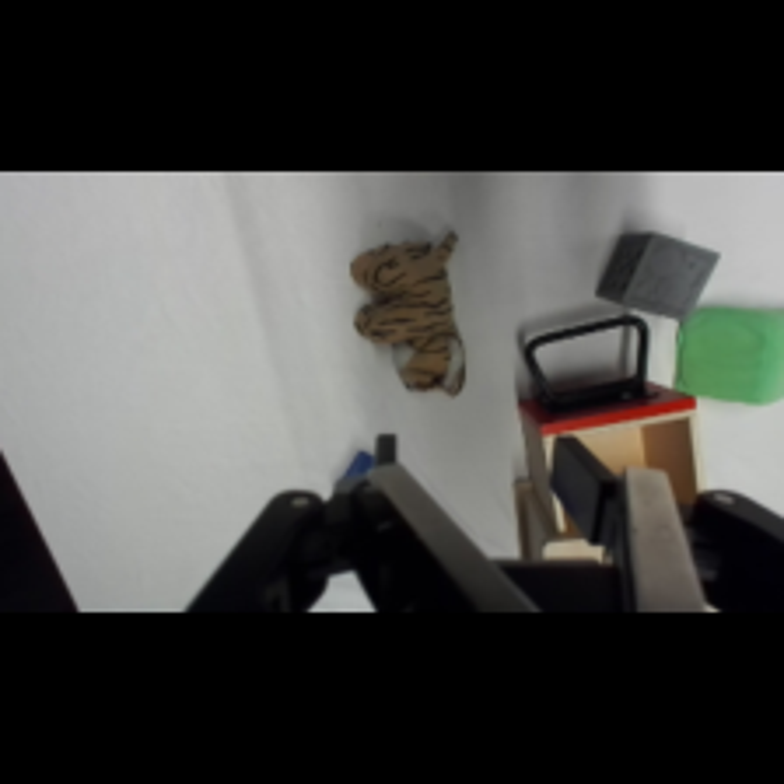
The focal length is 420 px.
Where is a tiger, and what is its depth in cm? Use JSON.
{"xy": [411, 316], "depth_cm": 33.6}
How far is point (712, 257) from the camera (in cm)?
32.3
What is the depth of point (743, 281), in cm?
37.5
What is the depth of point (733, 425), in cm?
41.4
